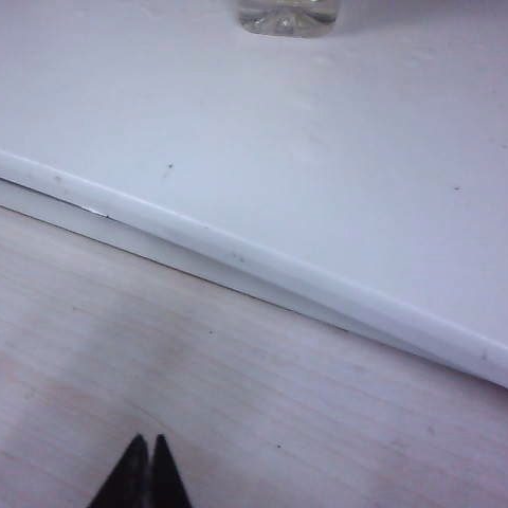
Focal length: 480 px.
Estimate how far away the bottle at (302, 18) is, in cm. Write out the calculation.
Real size ≈ 5.4 cm
Edges: (239, 18), (336, 18)
Size in the image = 336 - 239 = 97 px
Distance = focal length * real size / size in the image = 480 * 5.4 / 97 = 26.7 cm
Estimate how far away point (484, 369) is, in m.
0.149
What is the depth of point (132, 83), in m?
0.242
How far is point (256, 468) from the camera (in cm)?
16.7
